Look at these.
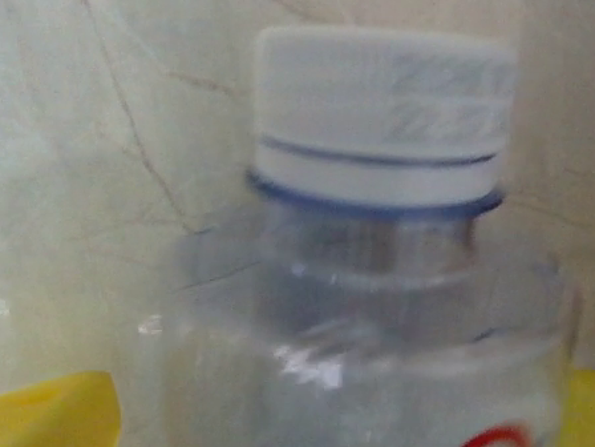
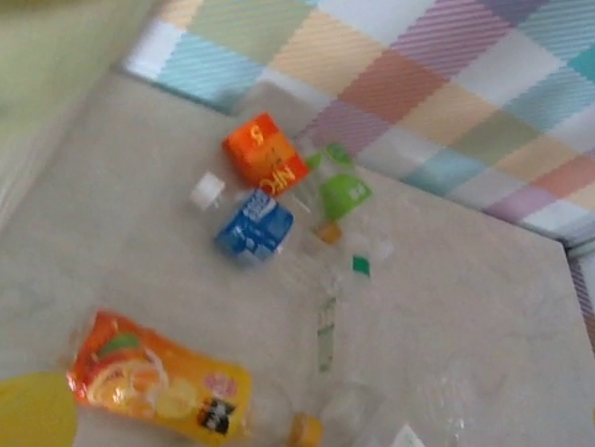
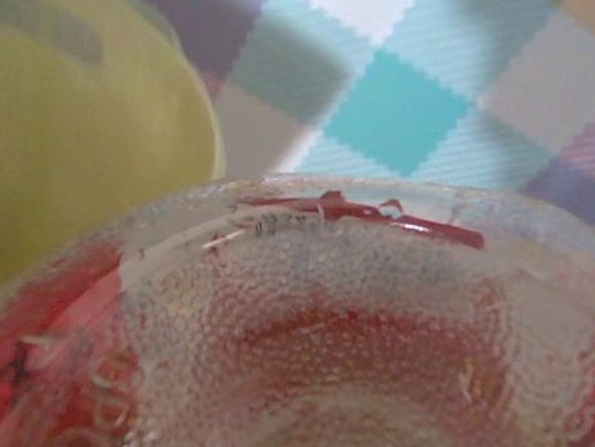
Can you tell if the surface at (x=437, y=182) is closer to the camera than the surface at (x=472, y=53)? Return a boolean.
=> false
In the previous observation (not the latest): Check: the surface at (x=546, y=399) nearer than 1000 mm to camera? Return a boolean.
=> true
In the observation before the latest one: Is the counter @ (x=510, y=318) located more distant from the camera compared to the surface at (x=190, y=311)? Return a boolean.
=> true
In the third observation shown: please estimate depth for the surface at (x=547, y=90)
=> 381 mm
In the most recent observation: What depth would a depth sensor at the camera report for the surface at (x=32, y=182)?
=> 397 mm
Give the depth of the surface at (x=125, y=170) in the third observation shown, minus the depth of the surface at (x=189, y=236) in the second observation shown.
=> -145 mm
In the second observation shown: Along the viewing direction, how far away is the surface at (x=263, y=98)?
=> 566 mm
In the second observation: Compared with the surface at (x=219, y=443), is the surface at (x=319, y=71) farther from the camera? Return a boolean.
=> true
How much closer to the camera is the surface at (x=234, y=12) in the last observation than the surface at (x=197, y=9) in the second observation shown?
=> 95 mm
